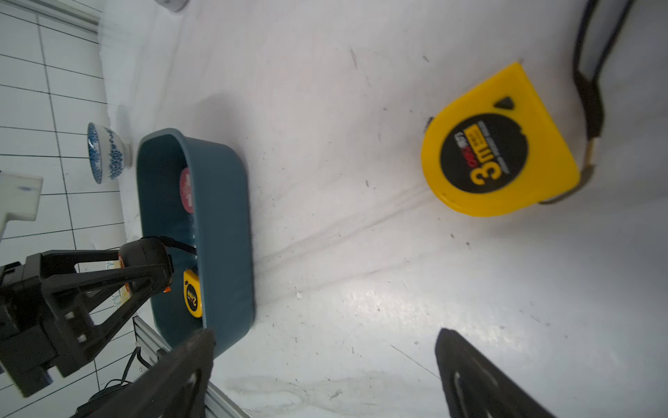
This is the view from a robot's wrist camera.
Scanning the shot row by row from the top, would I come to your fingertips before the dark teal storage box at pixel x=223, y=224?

no

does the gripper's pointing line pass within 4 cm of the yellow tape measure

no

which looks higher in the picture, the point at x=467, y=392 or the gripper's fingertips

the gripper's fingertips

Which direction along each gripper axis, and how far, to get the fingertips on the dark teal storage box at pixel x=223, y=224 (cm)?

10.5 cm to the left, 3.2 cm down, 14.5 cm forward

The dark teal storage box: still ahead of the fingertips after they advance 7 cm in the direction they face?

yes

